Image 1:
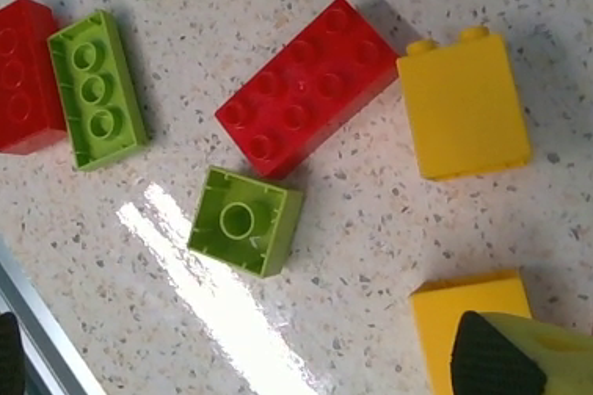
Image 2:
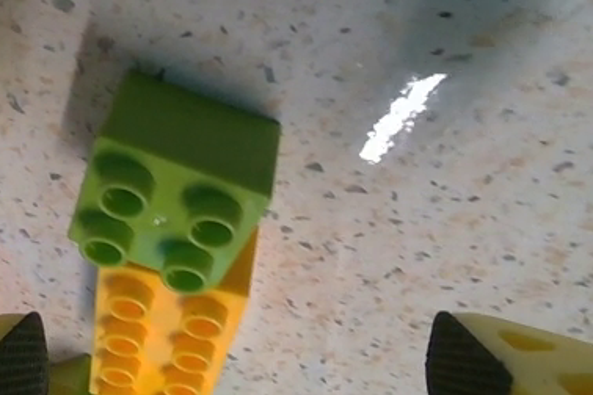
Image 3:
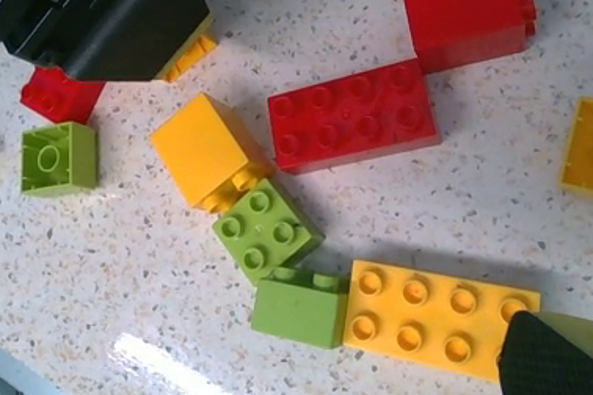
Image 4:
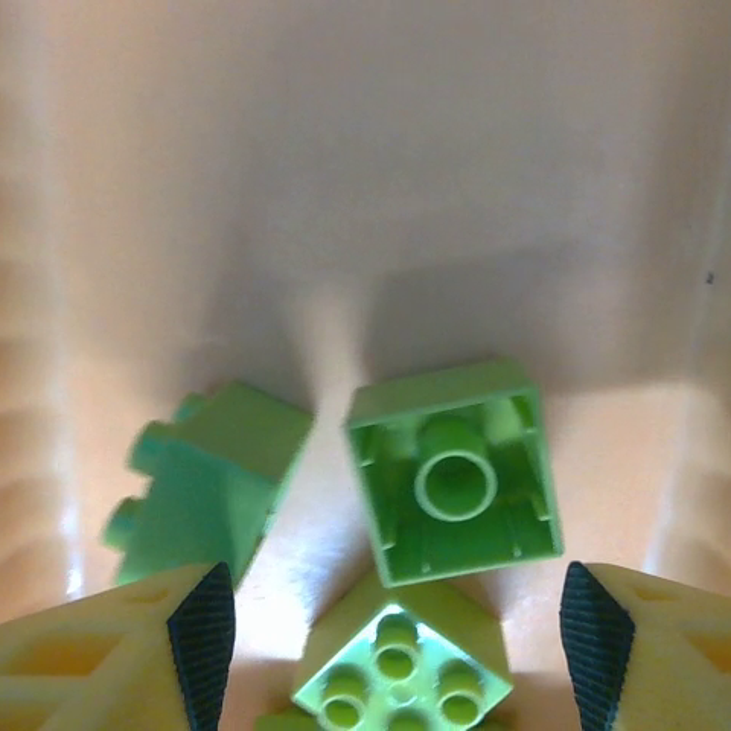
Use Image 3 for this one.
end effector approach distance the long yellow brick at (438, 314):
92 millimeters
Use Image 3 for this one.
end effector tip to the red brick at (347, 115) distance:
160 millimeters
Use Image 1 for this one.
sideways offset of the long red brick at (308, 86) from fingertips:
26 millimeters to the right
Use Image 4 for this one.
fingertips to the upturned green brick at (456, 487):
10 millimeters to the right; 7 millimeters up; 17 millimeters forward
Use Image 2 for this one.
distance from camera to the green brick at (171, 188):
105 millimeters
